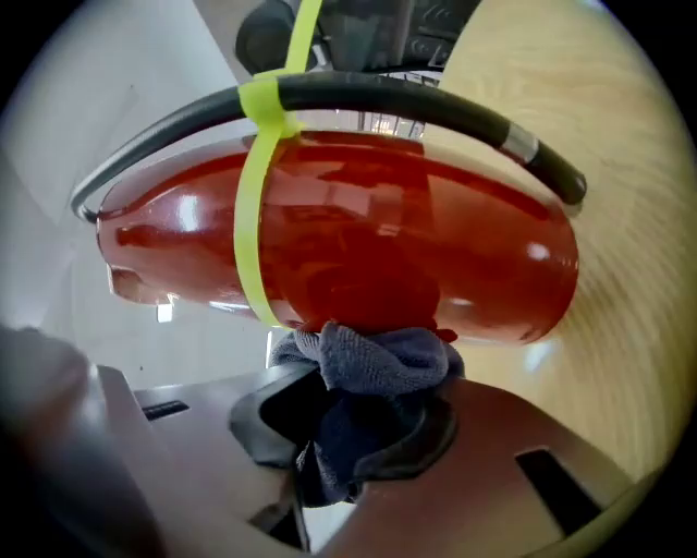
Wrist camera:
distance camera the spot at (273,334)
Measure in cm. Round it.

It's roughly 565cm from the lens.

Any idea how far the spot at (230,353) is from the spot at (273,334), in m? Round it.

~1.96m

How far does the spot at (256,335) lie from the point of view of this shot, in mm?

Approximately 5098mm.

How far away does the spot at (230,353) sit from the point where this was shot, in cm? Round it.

That's 376cm.

